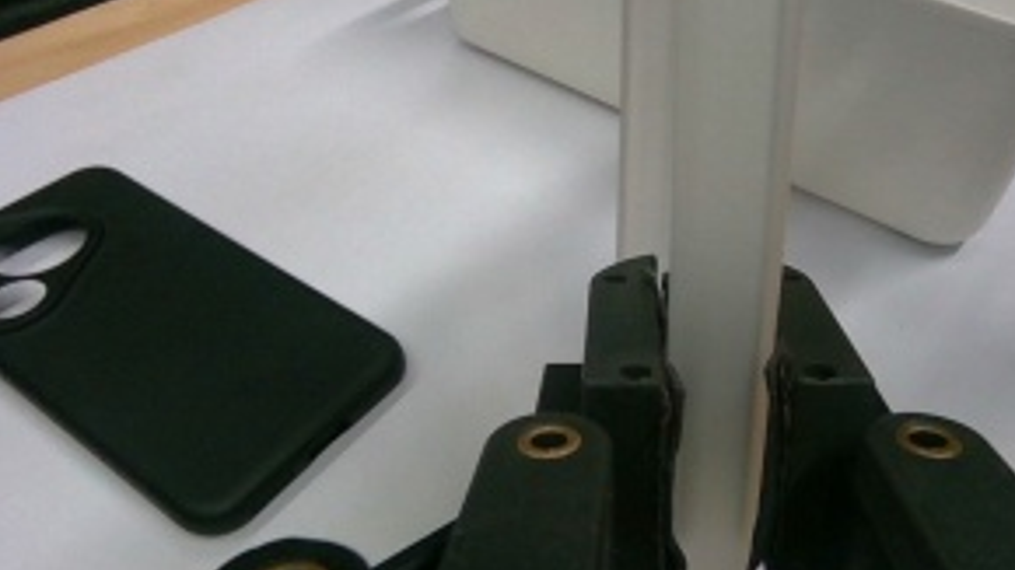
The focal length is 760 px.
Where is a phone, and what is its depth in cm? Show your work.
Pixel: (204, 368)
Opposite edges: (63, 425), (217, 234)
Size in pixels = sqrt((217 - 63)^2 + (425 - 234)^2) = 245 px
Real size: about 7.8 cm
Depth = focal length * real size / size in pixels = 760 * 7.8 / 245 = 24.2 cm
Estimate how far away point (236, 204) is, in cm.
28.8
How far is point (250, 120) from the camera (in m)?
0.326
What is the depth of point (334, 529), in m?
0.202
